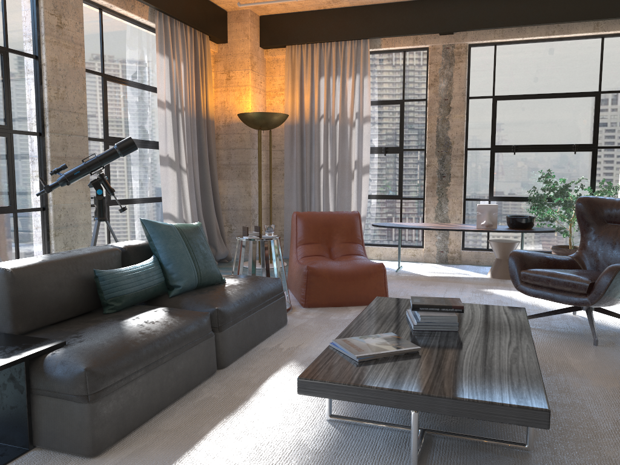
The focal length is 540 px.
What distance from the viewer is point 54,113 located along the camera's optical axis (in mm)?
4530

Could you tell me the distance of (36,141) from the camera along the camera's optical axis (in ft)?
14.6

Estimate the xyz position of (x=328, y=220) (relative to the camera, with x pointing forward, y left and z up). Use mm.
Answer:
(5066, -174, 117)

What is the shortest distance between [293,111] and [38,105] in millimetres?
3419

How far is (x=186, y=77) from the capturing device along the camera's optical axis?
6125 mm

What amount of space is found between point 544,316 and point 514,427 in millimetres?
2084

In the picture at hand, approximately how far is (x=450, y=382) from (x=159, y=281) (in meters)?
1.81

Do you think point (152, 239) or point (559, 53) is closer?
point (152, 239)

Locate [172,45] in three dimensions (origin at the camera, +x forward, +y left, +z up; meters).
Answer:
(5.92, 1.51, 2.06)

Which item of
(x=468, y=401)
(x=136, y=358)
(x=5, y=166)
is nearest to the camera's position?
(x=468, y=401)

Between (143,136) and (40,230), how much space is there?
1.71m

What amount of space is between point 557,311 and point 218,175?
15.3ft

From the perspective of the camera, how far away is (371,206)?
7.14 metres

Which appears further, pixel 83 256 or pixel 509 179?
pixel 509 179

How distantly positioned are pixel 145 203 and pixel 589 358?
14.8ft

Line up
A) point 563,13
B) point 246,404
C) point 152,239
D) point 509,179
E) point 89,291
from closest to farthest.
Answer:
point 246,404 < point 89,291 < point 152,239 < point 563,13 < point 509,179

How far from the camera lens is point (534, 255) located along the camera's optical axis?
3992 mm

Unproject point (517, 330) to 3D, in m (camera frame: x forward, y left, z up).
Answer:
(2.72, -1.05, -0.50)

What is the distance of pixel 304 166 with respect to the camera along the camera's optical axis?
7.20m

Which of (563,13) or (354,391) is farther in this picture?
(563,13)

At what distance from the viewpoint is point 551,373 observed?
2988mm

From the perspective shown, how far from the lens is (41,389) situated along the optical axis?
2.10m

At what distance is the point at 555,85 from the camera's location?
6.29 meters
